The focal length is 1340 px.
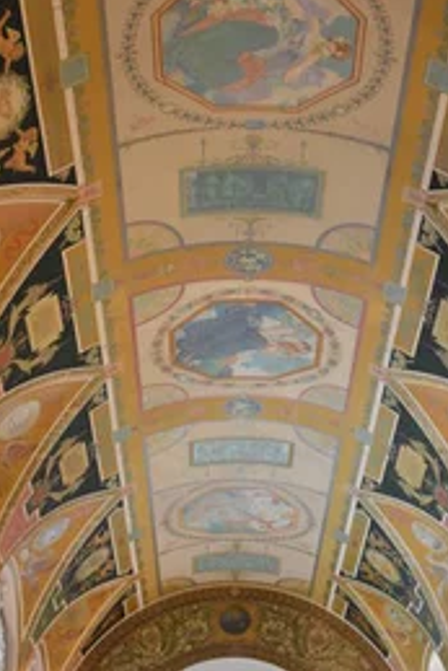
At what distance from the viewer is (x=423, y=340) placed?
16.0 metres

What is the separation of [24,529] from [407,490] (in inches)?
215

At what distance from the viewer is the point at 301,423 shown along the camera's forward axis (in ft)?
64.9

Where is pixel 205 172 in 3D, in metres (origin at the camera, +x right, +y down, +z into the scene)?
(-0.19, -1.74, 14.18)

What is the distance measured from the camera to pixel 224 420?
20.1 metres

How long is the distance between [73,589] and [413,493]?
6774 millimetres

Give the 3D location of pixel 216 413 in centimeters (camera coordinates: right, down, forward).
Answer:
(-11, 113, 1980)

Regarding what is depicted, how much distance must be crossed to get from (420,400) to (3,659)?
818cm

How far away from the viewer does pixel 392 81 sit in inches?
486

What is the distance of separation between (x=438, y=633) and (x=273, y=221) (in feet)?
30.7

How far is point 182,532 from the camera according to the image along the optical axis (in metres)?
23.7

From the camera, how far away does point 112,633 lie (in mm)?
26090

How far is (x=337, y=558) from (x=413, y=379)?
25.2 feet

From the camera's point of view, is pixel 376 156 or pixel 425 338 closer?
pixel 376 156

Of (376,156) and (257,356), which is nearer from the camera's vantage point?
(376,156)

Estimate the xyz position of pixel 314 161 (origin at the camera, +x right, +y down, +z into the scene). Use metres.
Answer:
(0.95, -1.81, 13.91)

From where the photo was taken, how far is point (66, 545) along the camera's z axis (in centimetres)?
2133

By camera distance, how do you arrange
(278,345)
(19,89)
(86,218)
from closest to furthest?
(19,89)
(86,218)
(278,345)

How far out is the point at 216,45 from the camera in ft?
40.0

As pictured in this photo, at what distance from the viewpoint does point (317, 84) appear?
12633 mm

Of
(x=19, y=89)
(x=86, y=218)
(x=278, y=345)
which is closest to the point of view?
(x=19, y=89)

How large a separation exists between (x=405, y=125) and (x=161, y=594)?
50.3 ft

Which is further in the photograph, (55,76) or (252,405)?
(252,405)
